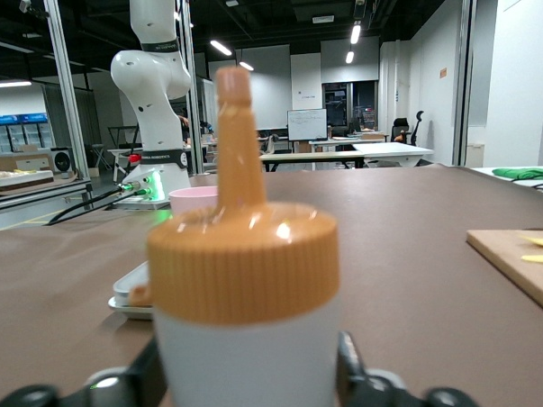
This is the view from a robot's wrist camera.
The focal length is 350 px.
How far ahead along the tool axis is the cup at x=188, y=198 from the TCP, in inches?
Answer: 7.8
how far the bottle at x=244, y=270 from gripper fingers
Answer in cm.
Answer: 7.7
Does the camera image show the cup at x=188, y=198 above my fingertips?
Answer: yes
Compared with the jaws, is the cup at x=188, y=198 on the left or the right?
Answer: left
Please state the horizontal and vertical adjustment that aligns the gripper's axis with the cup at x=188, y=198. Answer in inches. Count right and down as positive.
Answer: -3.1, -2.2
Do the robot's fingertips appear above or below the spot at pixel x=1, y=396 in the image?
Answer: above
